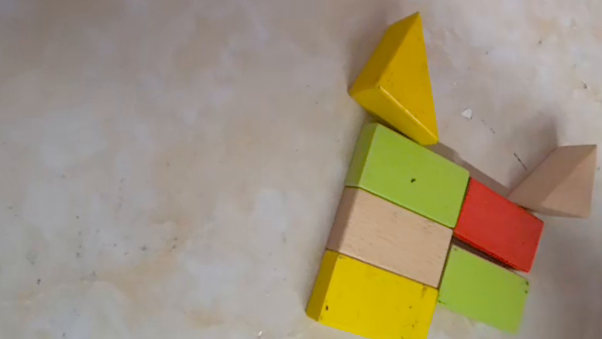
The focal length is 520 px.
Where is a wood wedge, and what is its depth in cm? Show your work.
Location: (559, 181)
Endpoints: (524, 176), (594, 182)
Span in pixels = √((594 - 524)² + (182 - 176)²) = 70 px
Actual span ≈ 3.8 cm
Depth = focal length × actual span / span in pixels = 520 × 3.8 / 70 = 28.2 cm
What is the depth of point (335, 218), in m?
0.248
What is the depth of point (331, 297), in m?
0.233
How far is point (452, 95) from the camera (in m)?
0.285
